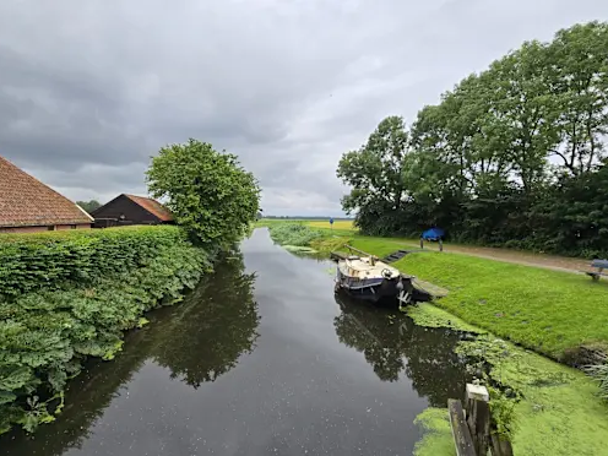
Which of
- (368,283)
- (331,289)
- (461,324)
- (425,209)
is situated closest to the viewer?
(461,324)

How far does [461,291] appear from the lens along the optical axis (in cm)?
1441

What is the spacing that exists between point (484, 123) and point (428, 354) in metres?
20.8

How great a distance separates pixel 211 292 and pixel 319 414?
37.8 ft

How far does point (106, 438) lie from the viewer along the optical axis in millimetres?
5657

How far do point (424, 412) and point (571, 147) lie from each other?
80.2 ft

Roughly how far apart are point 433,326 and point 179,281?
11.6 m

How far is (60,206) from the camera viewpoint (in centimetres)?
1601

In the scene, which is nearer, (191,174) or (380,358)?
(380,358)

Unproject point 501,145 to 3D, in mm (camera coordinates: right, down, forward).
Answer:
(14138, -5929, 23487)

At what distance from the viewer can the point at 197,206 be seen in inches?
849

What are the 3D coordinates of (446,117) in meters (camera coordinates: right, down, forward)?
(13.25, -10.34, 30.37)

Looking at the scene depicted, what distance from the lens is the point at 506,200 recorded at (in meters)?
25.3

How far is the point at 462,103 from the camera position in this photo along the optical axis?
28447 mm

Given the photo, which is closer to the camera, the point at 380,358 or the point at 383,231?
the point at 380,358

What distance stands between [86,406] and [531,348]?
37.1 ft

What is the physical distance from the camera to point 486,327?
36.5ft

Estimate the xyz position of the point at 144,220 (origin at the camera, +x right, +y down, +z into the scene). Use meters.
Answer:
(-11.89, -0.59, 23.28)

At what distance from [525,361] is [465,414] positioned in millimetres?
4654

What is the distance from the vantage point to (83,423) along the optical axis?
598 centimetres

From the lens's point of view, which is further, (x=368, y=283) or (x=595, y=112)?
(x=595, y=112)

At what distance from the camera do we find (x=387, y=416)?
6569mm

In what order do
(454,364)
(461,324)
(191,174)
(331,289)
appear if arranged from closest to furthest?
1. (454,364)
2. (461,324)
3. (331,289)
4. (191,174)
